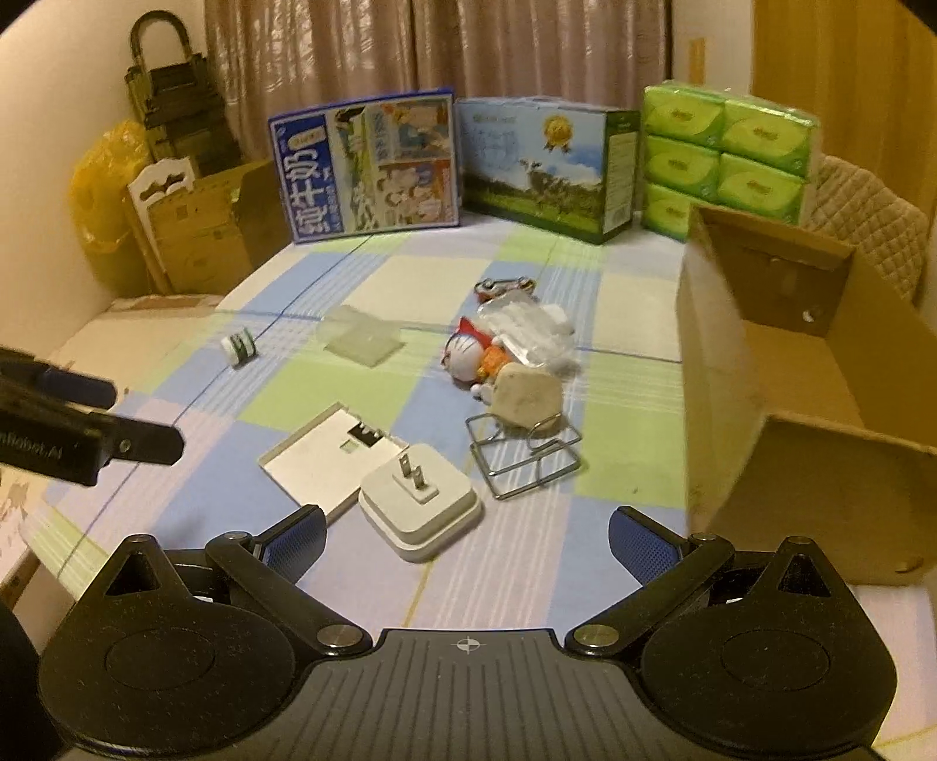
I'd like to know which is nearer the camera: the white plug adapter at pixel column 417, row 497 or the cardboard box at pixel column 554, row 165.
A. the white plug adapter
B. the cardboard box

A

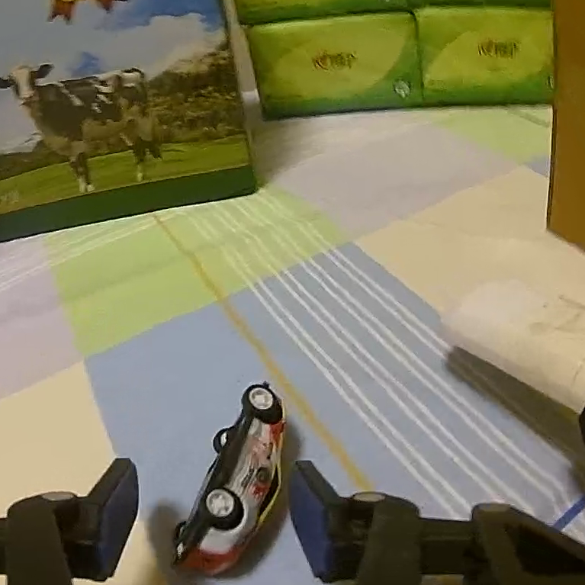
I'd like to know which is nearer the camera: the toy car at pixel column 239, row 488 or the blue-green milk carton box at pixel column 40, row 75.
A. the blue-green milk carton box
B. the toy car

B

